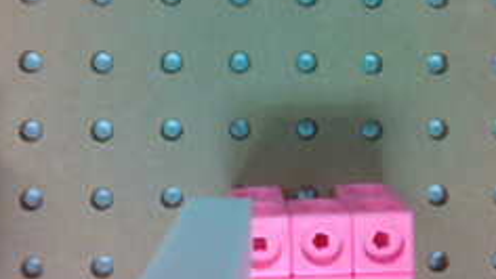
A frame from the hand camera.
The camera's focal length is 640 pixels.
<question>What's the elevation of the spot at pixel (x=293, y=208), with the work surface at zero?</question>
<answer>3.2 cm</answer>
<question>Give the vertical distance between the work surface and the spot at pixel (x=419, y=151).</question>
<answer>0.0 cm</answer>
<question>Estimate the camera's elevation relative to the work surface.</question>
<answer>24.3 cm</answer>
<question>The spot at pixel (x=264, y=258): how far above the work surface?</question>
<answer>3.9 cm</answer>
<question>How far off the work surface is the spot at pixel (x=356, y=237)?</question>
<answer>4.0 cm</answer>
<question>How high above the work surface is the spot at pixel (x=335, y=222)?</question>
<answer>4.0 cm</answer>
